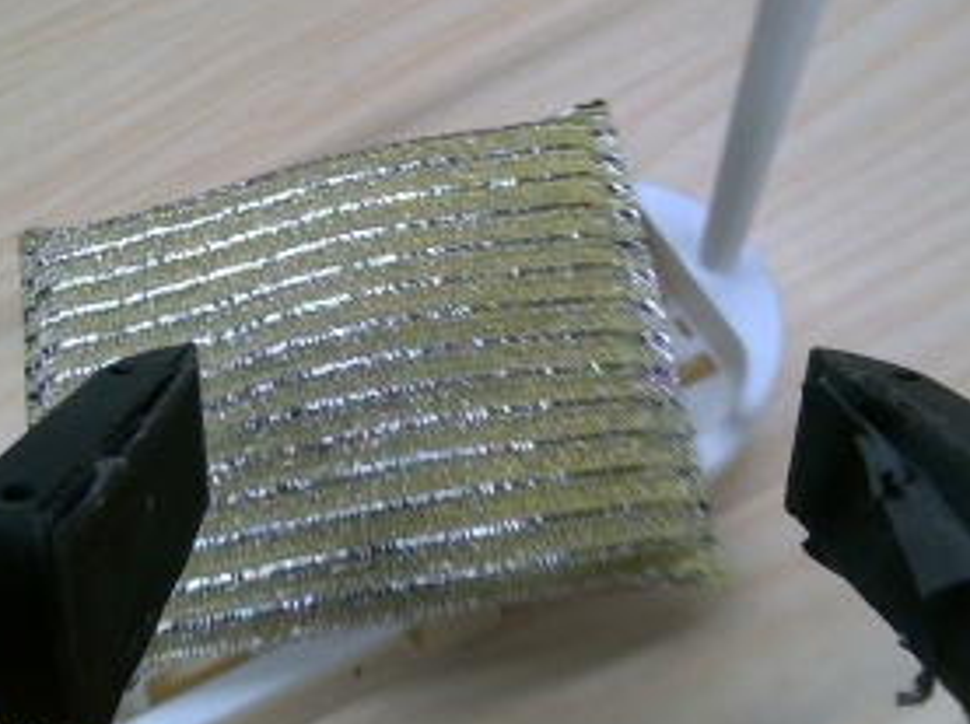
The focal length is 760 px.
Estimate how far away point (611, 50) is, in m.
0.206
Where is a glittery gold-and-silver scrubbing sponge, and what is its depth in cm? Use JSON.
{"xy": [407, 288], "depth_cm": 13.5}
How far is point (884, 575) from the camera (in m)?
0.081
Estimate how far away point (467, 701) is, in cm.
14.7
